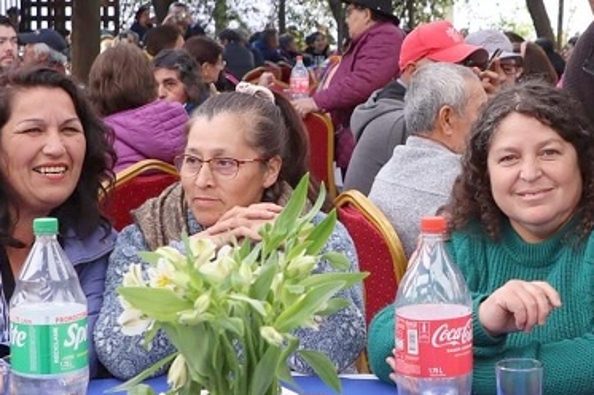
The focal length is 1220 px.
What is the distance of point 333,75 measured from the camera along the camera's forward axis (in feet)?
30.9

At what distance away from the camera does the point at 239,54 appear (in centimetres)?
1395

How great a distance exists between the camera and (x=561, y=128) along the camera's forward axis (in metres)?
2.98

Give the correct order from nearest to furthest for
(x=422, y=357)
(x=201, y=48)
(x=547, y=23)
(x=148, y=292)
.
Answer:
(x=148, y=292), (x=422, y=357), (x=201, y=48), (x=547, y=23)

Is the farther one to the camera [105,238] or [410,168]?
[410,168]

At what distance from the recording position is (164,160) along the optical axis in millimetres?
5768

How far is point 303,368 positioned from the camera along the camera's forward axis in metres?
2.98

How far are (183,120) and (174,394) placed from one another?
4120 millimetres

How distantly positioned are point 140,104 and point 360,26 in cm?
351

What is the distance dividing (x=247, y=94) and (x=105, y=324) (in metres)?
0.91

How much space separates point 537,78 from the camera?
10.8 ft

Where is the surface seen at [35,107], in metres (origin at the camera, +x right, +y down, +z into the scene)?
(-0.69, -0.24, 3.31)

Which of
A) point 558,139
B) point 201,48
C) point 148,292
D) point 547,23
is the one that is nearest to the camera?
point 148,292

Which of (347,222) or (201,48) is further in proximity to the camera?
(201,48)

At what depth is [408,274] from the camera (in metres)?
2.58

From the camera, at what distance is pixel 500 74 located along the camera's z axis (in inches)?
304

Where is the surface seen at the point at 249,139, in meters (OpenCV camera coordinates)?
(-0.13, -0.16, 3.48)

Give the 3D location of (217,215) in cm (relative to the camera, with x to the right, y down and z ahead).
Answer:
(-22, 5, 344)

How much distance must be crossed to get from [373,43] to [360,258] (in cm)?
535

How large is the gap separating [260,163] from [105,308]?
689mm

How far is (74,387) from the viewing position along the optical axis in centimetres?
245

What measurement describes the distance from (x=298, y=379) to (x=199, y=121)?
93cm

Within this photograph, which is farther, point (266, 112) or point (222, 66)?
point (222, 66)
